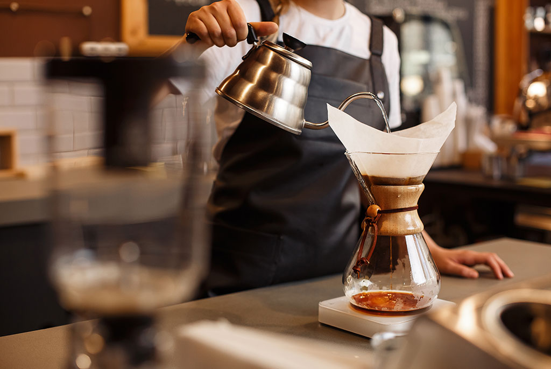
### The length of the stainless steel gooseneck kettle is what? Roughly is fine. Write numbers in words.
Twenty-nine centimetres.

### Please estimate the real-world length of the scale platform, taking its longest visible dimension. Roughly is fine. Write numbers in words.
Eighteen centimetres.

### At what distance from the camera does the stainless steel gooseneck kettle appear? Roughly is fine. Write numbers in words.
One hundred seventeen centimetres.

